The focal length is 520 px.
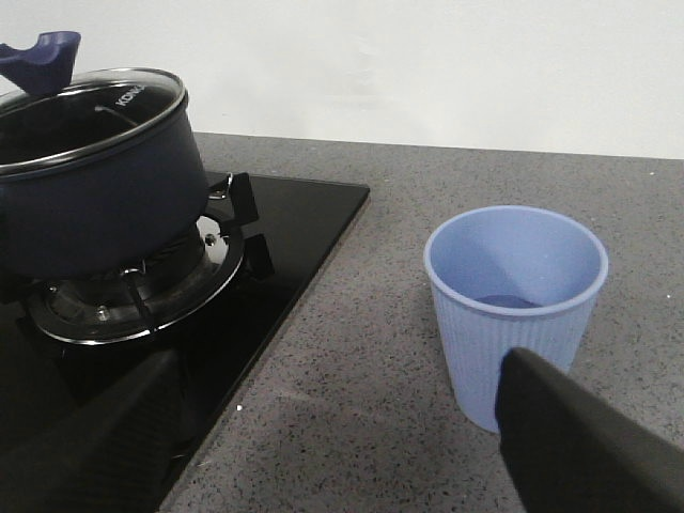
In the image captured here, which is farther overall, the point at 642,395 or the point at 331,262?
the point at 331,262

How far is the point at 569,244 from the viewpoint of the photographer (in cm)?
27.1

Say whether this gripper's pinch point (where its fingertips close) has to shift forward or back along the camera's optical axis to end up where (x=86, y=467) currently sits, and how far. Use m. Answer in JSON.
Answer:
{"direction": "back", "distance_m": 0.044}

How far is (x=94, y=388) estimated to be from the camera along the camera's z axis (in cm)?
35.2

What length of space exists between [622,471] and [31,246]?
13.55 inches

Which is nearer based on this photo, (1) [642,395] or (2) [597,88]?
(1) [642,395]

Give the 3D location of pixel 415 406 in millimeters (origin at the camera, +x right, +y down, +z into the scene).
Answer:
(41, 97, 315)

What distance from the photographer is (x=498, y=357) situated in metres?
0.244

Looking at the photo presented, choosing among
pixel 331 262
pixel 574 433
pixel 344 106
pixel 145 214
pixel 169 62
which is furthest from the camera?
pixel 169 62

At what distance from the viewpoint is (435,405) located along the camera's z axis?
0.314 meters

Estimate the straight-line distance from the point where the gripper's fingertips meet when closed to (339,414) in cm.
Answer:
21.3

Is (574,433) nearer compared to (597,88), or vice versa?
(574,433)

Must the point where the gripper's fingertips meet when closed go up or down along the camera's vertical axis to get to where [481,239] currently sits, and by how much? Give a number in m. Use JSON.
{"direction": "up", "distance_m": 0.035}

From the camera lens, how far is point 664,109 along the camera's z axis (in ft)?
1.560

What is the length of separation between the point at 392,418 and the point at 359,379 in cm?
3.6

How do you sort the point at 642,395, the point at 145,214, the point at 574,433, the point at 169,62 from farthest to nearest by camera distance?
the point at 169,62 > the point at 145,214 > the point at 642,395 > the point at 574,433

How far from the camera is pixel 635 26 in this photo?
44.5 centimetres

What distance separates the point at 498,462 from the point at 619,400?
0.082m

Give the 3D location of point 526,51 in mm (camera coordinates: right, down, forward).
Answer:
(168, -180, 490)

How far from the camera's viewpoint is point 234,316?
390 mm

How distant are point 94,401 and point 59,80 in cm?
33.8

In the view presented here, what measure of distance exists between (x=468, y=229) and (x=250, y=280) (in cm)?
20.3

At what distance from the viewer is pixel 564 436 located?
8.6 cm

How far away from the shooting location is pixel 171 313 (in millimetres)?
390

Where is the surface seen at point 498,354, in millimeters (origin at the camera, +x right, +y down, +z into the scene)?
(70, 50, 242)

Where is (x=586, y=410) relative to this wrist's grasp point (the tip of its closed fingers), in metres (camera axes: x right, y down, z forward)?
(0.039, -0.005, -0.031)

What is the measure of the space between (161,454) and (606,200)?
444 millimetres
